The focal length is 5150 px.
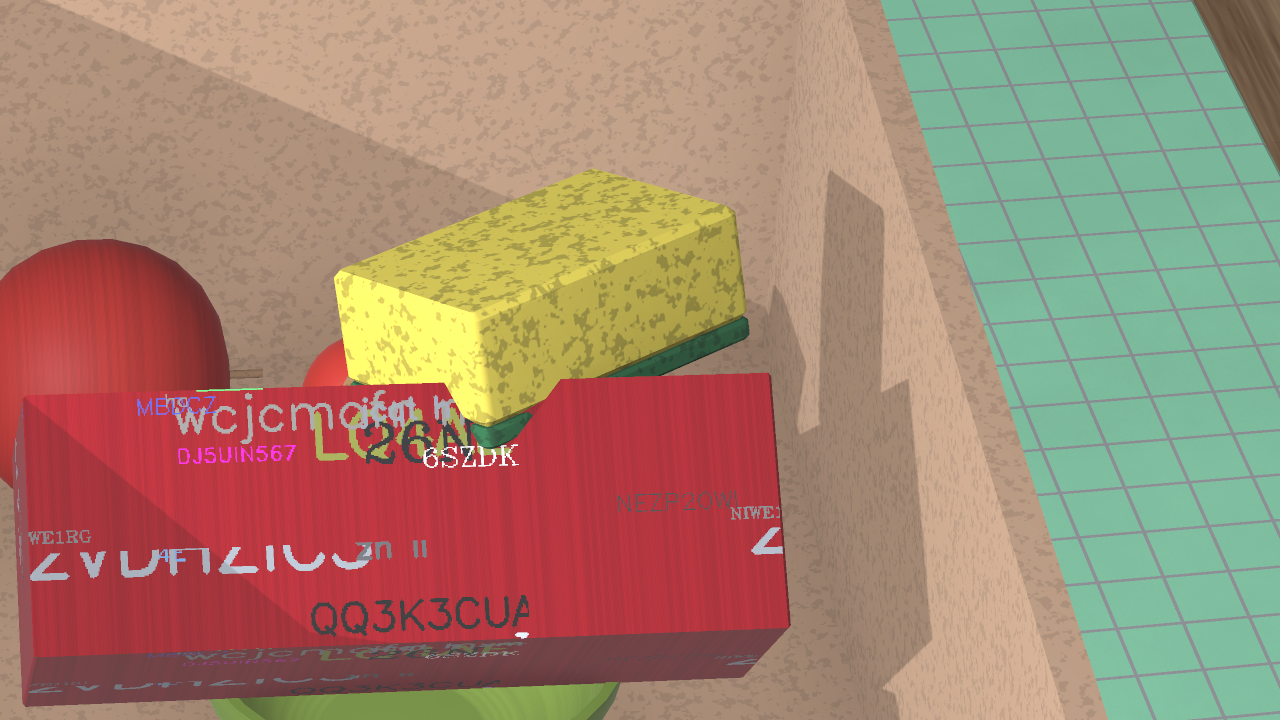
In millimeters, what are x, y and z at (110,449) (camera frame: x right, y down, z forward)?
(-138, 23, 1346)

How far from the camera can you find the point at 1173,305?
1.657 metres

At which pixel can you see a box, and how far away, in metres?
(394, 540), 1.351 metres

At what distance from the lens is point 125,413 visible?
4.425ft

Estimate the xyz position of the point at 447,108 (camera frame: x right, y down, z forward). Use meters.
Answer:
(-0.058, -0.076, 1.546)

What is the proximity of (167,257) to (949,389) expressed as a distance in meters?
0.271

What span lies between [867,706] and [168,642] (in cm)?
24.0

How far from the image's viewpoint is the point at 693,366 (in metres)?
1.610

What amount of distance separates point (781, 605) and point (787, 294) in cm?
23.2

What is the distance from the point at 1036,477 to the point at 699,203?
0.735 feet

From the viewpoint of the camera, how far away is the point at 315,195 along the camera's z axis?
1.560m

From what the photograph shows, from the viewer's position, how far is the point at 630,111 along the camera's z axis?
1557 mm

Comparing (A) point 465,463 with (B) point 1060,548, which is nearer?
(A) point 465,463

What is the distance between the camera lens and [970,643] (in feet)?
4.426

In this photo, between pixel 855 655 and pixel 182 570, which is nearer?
pixel 182 570

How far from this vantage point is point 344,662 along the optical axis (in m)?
1.366

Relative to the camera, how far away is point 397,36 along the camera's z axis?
5.009ft
